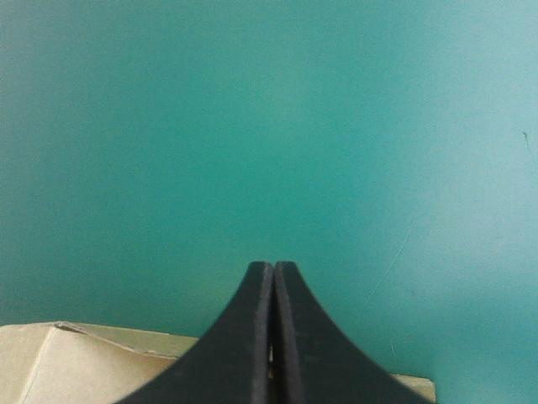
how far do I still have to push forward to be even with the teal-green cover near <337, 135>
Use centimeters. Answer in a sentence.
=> Ignoring sideways offset, the teal-green cover near <337, 135> is ahead of the fingertips along the gripper's axis by 21.0 centimeters.
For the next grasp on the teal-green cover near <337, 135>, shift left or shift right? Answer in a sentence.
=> The lateral correction needed for the teal-green cover near <337, 135> is to the right.
